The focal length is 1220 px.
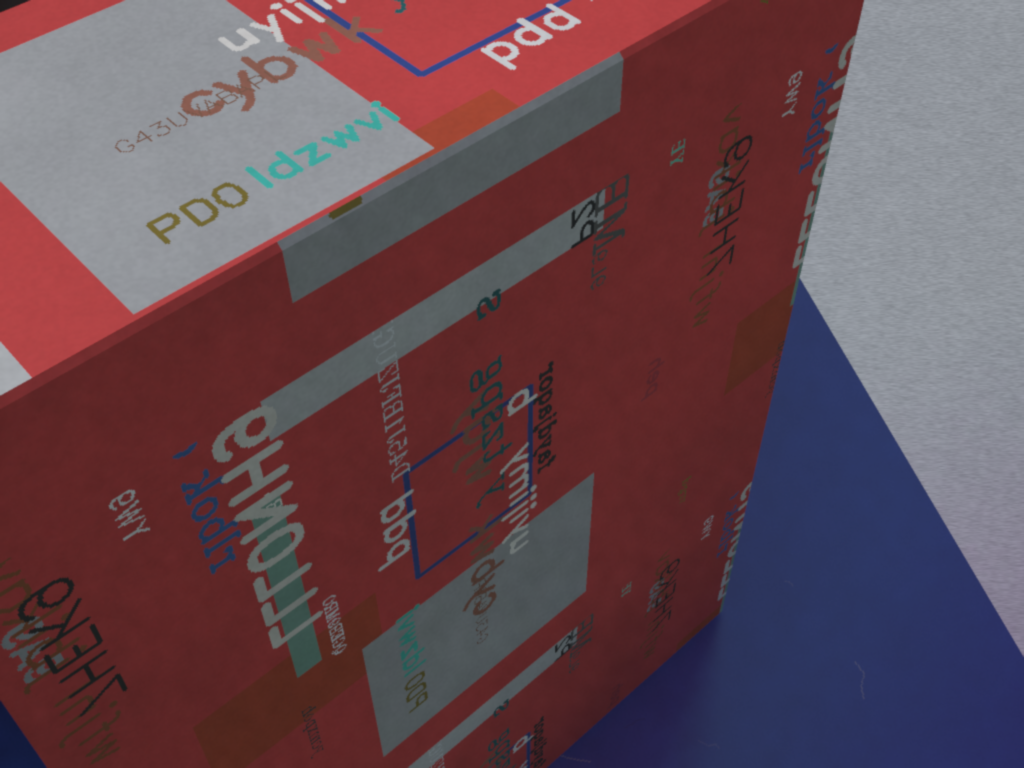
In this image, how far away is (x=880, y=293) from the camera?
1.733 m

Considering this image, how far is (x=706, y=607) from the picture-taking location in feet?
1.034

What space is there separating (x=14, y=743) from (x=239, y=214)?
22.2 centimetres

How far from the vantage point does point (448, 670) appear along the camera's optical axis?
0.737 ft

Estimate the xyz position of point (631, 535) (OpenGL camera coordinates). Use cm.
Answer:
(2.5, -3.1, -25.0)

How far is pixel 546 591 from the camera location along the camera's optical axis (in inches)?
9.28

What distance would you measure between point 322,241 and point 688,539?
0.161 metres

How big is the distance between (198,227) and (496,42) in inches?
1.89

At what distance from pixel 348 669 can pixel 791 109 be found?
0.376 feet

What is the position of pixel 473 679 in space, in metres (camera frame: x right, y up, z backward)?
(-0.007, -0.057, -0.235)

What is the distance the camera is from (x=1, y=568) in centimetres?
12.9

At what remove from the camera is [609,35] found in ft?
0.516

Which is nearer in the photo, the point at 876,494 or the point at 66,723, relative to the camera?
the point at 66,723

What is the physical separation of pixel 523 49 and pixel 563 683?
0.527 feet

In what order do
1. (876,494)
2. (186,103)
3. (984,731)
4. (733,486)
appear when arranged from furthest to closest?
(876,494) > (984,731) > (733,486) > (186,103)

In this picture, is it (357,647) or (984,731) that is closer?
(357,647)

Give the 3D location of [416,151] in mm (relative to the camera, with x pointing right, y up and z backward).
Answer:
(-11, 27, -142)

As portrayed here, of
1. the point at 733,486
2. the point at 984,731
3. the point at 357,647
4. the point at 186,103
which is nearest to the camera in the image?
the point at 186,103

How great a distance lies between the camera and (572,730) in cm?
29.6

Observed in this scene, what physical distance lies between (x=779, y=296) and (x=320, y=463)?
0.359ft

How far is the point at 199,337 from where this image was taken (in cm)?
13.0

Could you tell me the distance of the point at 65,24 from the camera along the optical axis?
160mm
